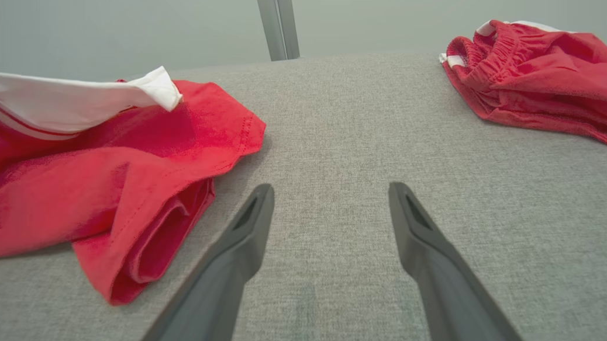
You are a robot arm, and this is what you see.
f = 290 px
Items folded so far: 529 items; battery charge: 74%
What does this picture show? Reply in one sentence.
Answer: Two dark gripper fingers point over a grey fabric-like surface, with crumpled red and white cloth items lying to the left and at the upper right.
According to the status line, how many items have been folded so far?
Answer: 529 items
I need the actual distance from the garment at (93, 192) to the grey metal post at (273, 10), not the on-screen one. Give it in metres.
Answer: approximately 0.597 m
What is the true 3D distance from the spot at pixel (504, 185) to the spot at pixel (135, 152) in metres?
Answer: approximately 0.224 m
Check the photo: how much farther is the spot at pixel (253, 24) than the spot at pixel (157, 176) in metres?
Answer: approximately 0.501 m
Give me the depth of the grey metal post at (273, 10). Give it in metres.
Answer: approximately 0.635 m
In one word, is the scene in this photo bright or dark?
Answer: Bright
